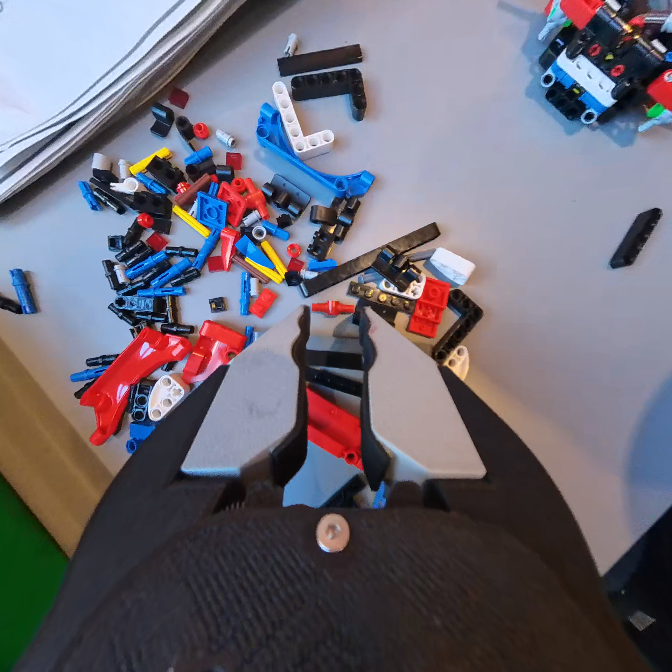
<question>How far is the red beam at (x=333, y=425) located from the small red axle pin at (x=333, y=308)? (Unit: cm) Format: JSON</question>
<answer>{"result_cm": 6.6}</answer>
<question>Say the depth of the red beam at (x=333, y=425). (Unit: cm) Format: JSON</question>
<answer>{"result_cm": 16.0}</answer>
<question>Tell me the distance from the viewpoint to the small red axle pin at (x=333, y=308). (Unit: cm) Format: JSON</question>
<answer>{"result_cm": 15.7}</answer>
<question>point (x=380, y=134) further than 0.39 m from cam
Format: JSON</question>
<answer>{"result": false}</answer>
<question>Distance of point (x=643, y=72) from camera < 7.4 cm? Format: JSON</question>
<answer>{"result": false}</answer>
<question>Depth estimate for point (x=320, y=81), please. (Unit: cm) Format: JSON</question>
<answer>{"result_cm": 15.4}</answer>
